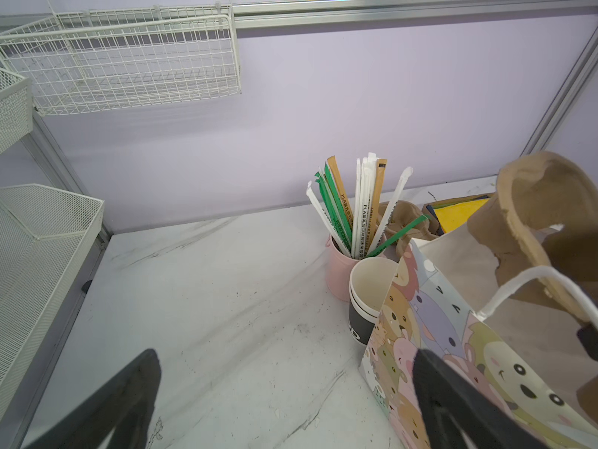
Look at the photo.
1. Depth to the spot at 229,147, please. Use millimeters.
Roughly 564mm
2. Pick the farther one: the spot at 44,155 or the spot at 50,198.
The spot at 44,155
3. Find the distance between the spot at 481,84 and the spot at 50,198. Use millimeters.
Roughly 878mm
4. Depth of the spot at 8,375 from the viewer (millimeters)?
Roughly 223mm
